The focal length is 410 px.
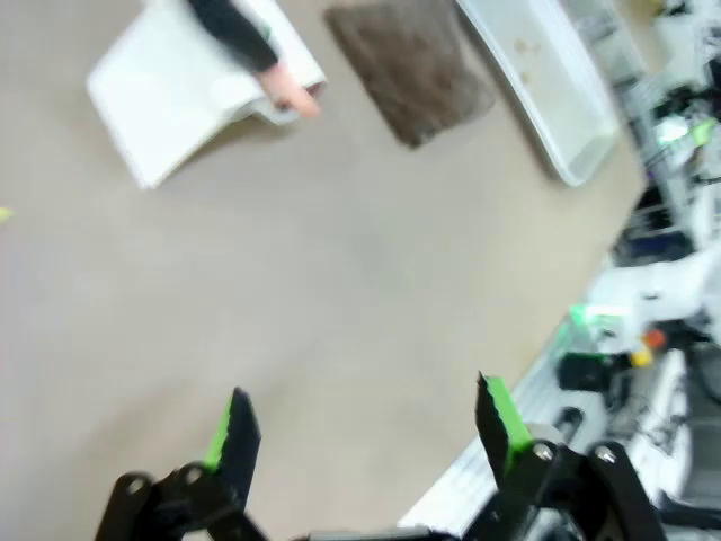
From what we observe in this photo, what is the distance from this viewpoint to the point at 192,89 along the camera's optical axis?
8.17 inches

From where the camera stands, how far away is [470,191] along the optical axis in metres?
0.416

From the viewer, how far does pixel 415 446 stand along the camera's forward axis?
354 mm

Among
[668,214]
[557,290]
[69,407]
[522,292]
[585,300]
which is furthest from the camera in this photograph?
[668,214]

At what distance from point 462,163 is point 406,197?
0.309ft

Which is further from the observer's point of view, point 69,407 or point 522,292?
point 522,292

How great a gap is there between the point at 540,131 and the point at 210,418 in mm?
493

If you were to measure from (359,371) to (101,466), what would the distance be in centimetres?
21.4

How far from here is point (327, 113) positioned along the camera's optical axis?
1.083 ft

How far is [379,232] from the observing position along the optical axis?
35.0 cm

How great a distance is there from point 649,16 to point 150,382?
3083 millimetres

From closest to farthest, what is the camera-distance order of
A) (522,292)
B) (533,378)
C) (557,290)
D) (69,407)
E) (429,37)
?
(69,407) < (429,37) < (522,292) < (557,290) < (533,378)

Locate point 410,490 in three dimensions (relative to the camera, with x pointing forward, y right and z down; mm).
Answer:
(348, 40, 186)

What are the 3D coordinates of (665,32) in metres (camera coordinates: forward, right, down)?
(1.977, 2.219, -1.938)

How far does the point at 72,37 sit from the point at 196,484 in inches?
13.26

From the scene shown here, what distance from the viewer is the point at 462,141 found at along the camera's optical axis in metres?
0.418

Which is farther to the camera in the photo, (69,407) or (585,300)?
(585,300)

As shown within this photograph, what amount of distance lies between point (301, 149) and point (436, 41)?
0.221 metres

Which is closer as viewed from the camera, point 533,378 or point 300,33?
point 300,33

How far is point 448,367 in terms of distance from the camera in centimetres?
38.1

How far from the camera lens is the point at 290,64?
244 mm

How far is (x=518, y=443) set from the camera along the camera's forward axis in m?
0.100

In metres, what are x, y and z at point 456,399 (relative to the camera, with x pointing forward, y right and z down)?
(0.385, 0.087, 0.107)
